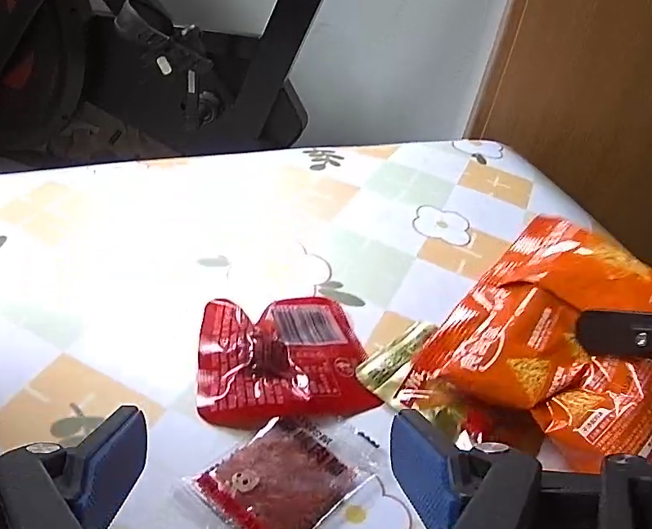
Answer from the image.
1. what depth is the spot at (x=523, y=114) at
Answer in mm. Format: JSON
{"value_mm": 562}
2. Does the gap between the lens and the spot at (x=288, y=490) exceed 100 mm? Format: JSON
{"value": true}
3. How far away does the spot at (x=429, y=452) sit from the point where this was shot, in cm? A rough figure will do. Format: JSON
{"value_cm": 11}
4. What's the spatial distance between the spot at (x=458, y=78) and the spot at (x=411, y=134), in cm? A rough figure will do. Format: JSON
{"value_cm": 16}
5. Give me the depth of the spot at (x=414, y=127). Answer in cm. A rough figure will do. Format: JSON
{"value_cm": 125}
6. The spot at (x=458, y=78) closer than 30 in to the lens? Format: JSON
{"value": false}
